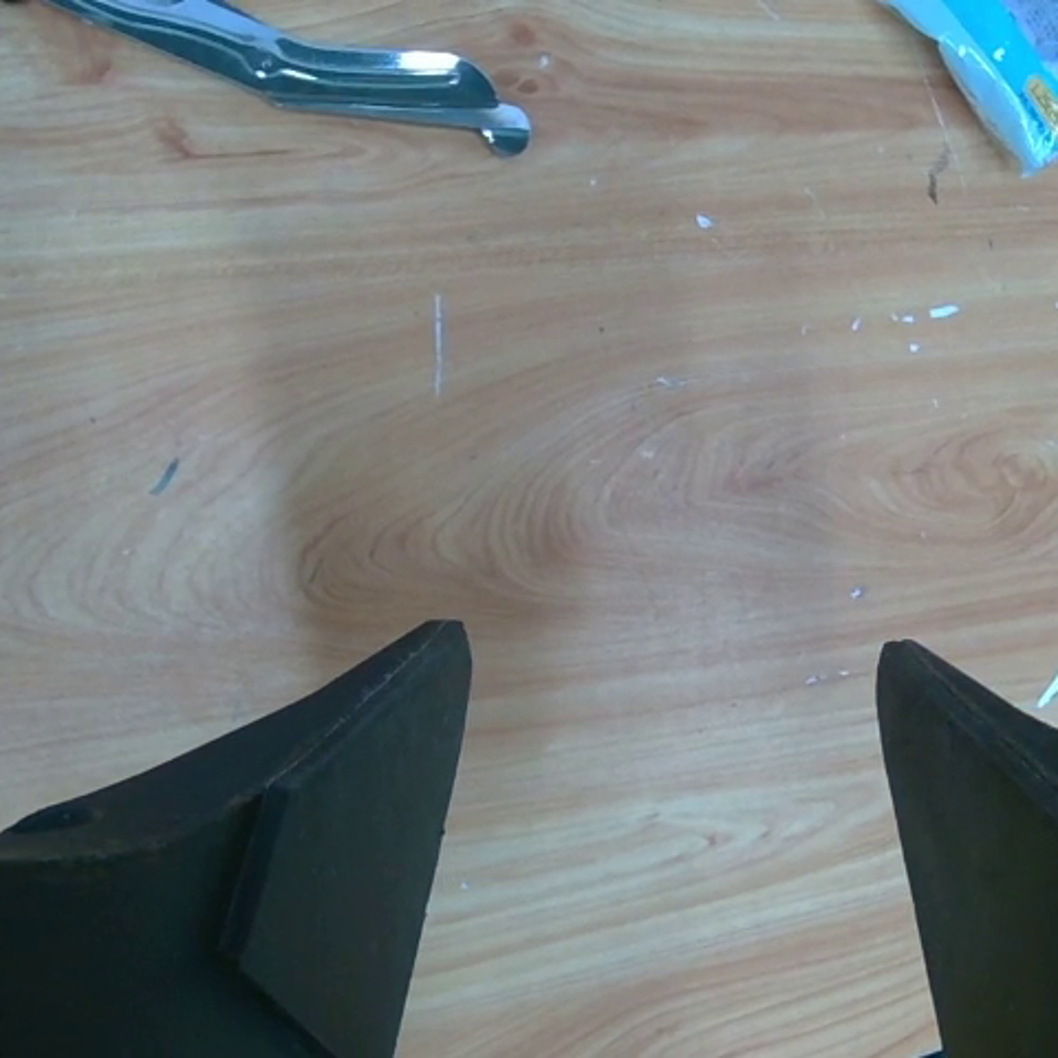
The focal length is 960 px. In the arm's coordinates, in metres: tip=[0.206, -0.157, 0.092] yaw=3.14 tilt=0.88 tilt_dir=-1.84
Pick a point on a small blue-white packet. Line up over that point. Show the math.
Small blue-white packet: at (1056, 65)
Spot straight below the gripper: (565, 602)
Offset right in the image ~ 0.118 m
Offset up in the image ~ 0.136 m
Image right, in the arm's axes = (cos(yaw), sin(yaw)) = (cos(3.14), sin(3.14)) = (-1.000, 0.002)
Image up, in the arm's axes = (-sin(yaw), cos(yaw)) = (-0.002, -1.000)
Move = offset right * image right + offset up * image up = 0.118 * (-1.000, 0.002) + 0.136 * (-0.002, -1.000) = (-0.118, -0.136) m
Target = tip + move = (0.206, -0.157) + (-0.118, -0.136) = (0.088, -0.293) m
Length of the move = sqrt((-0.118)**2 + (-0.136)**2) = 0.180 m
Already lined up (within 0.02 m)? 0.180 >= 0.02, so no
